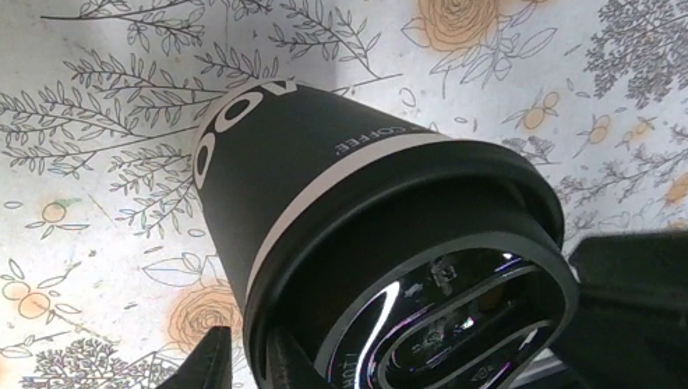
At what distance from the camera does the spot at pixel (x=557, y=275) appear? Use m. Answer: 0.144 m from the camera.
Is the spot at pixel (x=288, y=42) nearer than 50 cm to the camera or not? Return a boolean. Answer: true
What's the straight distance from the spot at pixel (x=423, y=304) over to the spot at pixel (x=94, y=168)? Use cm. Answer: It comes to 13.6 cm.
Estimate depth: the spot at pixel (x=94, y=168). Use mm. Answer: I'd estimate 212 mm.
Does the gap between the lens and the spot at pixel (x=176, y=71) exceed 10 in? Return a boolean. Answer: false
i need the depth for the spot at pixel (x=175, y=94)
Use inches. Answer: Estimated at 8.5 in.
